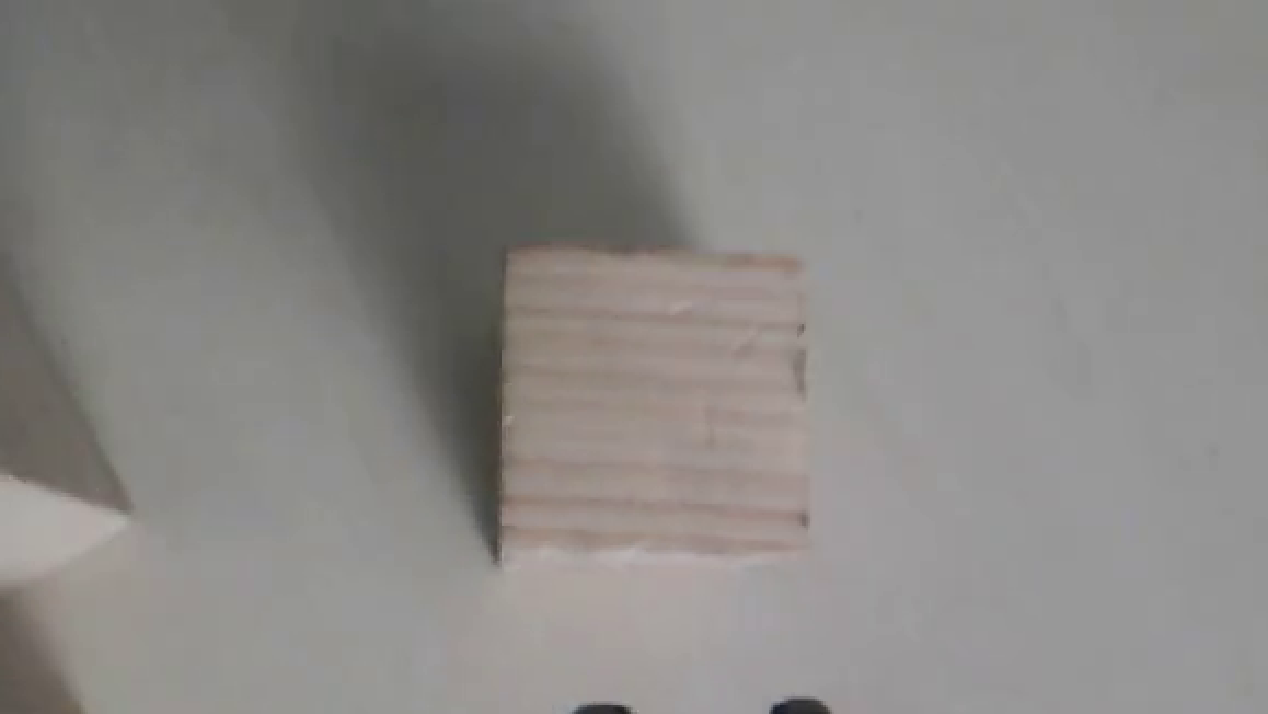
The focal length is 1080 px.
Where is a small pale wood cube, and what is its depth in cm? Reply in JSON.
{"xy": [655, 406], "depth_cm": 17.4}
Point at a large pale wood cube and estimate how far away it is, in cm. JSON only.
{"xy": [58, 493], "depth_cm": 16.5}
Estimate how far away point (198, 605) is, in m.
0.205
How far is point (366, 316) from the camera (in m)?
0.216
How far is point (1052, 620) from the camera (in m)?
0.236
